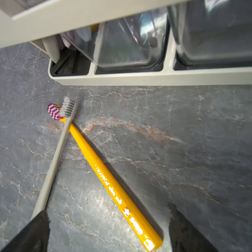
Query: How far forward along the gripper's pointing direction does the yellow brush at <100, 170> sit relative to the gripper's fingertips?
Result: around 59 mm
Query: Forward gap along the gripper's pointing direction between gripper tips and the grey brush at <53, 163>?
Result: around 87 mm
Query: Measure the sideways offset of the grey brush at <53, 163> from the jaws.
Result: 66 mm to the left
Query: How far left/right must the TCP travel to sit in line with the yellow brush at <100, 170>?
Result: 8 mm to the left
